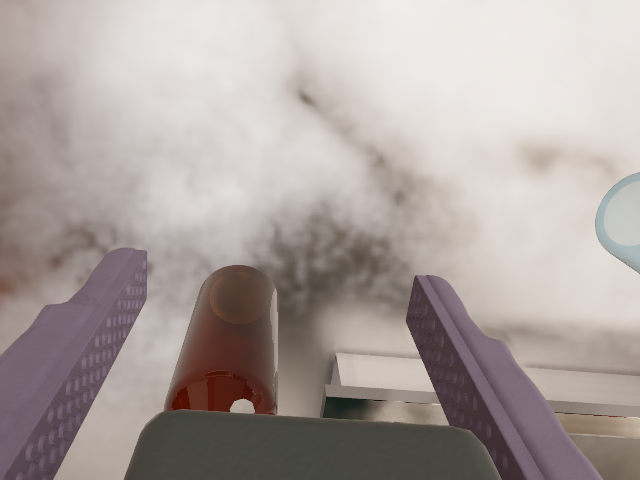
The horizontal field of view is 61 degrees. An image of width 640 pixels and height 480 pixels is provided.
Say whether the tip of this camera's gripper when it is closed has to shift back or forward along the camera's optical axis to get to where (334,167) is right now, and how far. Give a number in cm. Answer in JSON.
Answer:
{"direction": "forward", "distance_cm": 21.1}

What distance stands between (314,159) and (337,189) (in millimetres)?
27

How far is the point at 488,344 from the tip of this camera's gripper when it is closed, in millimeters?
65

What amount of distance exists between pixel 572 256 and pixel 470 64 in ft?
0.56

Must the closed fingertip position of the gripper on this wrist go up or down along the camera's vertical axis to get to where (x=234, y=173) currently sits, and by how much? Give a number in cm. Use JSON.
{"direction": "up", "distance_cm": 6.1}

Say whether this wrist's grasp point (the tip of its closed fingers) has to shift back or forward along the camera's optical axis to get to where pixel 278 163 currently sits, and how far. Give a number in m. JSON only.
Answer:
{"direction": "forward", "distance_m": 0.207}

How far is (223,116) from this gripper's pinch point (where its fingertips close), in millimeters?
222

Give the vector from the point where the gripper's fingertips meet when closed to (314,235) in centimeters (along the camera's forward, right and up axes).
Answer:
(22.8, 0.8, 1.8)

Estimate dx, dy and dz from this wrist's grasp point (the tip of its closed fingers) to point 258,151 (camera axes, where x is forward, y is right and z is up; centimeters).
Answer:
(20.3, -3.0, 7.5)

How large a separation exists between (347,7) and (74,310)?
283 mm

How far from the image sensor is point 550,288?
0.42m

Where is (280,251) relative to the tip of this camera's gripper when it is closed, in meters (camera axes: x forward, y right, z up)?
(0.231, -0.017, 0.006)

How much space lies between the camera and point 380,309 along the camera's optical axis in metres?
0.42

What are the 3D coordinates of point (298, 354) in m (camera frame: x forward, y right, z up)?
(0.432, -0.017, -0.091)

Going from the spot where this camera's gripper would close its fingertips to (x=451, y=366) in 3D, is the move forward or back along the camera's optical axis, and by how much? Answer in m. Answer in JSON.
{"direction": "back", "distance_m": 0.038}

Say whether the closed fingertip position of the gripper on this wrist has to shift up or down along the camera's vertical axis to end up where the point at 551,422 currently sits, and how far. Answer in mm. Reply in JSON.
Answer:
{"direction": "down", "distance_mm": 21}

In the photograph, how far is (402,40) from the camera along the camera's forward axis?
0.35 m

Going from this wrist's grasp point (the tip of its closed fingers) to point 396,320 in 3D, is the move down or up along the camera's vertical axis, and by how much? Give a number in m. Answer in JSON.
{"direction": "down", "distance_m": 0.049}

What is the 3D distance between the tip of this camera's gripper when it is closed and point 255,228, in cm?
22.7

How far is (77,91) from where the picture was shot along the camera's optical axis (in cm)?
34.9
